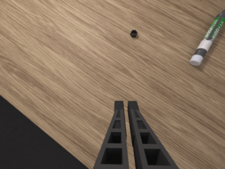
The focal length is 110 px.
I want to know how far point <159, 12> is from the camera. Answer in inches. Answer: 9.3 inches
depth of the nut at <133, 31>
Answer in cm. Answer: 22.9 centimeters
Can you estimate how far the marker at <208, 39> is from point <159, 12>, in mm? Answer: 109 millimeters
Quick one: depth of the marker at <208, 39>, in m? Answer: 0.205 meters
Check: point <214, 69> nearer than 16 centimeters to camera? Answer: no
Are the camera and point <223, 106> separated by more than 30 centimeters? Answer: no
